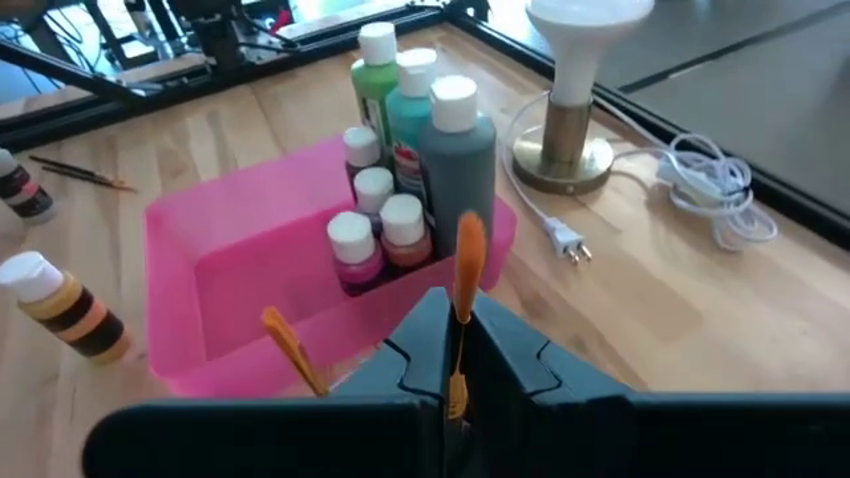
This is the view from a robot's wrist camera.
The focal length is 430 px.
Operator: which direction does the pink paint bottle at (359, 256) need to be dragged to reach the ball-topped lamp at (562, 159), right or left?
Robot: Right
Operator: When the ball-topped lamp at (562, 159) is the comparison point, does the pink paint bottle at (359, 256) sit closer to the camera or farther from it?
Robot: Closer
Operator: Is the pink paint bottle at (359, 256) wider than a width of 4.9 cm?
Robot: Nope
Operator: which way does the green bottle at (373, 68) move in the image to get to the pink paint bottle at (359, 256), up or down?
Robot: Down
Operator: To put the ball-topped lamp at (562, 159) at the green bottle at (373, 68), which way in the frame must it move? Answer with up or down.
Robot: Up
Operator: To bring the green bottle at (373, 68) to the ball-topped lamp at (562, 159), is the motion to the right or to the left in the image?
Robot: Right
